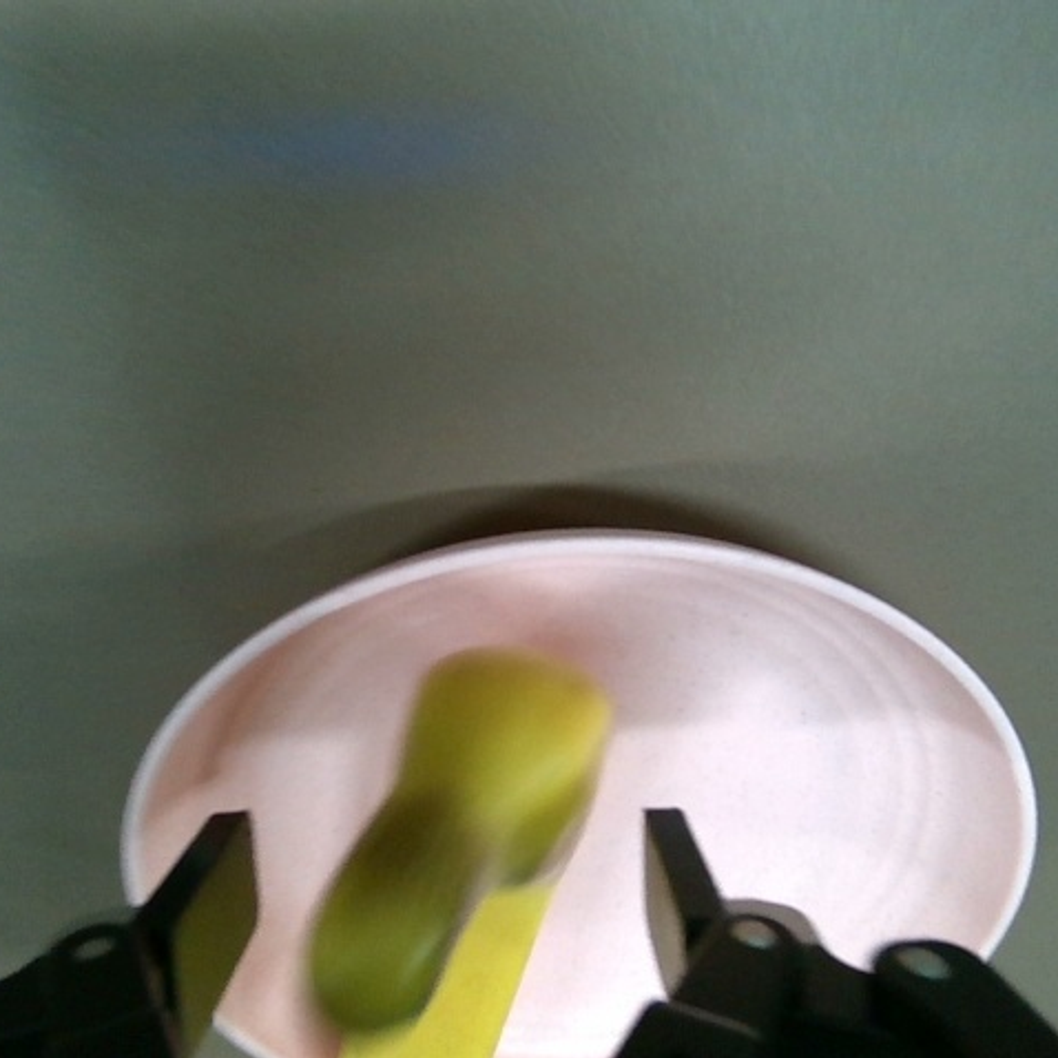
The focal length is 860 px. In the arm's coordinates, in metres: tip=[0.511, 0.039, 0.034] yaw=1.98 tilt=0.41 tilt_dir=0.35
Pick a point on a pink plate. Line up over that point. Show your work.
Pink plate: pixel (833, 755)
Where the gripper would land: (448, 846)
Offset right in the image ≈ 0.080 m
Offset up in the image ≈ 0.003 m
Image right, in the arm's axes = (cos(yaw), sin(yaw)) = (cos(1.98), sin(1.98)) = (-0.398, 0.917)
Image up, in the arm's axes = (-sin(yaw), cos(yaw)) = (-0.917, -0.398)
Move = offset right × image right + offset up × image up = 0.080 × (-0.398, 0.917) + 0.003 × (-0.917, -0.398) = (-0.035, 0.072) m
New position = tip + move = (0.511, 0.039) + (-0.035, 0.072) = (0.476, 0.111) m
Distance to move = √((-0.035)² + 0.072²) = 0.080 m
Lined up before the move (within 0.02 m)? 0.080 ≥ 0.02, so no
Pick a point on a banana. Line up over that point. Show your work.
Banana: pixel (468, 820)
Where the gripper would land: (448, 846)
Offset right in the image ≈ 0.005 m
Offset up in the image ≈ 0.019 m
Image right, in the arm's axes = (cos(yaw), sin(yaw)) = (cos(1.98), sin(1.98)) = (-0.398, 0.917)
Image up, in the arm's axes = (-sin(yaw), cos(yaw)) = (-0.917, -0.398)
Move = offset right × image right + offset up × image up = 0.005 × (-0.398, 0.917) + 0.019 × (-0.917, -0.398) = (-0.019, -0.003) m
New position = tip + move = (0.511, 0.039) + (-0.019, -0.003) = (0.492, 0.036) m
Distance to move = √((-0.019)² + (-0.003)²) = 0.019 m
Lined up before the move (within 0.02 m)? 0.019 < 0.02, so yes
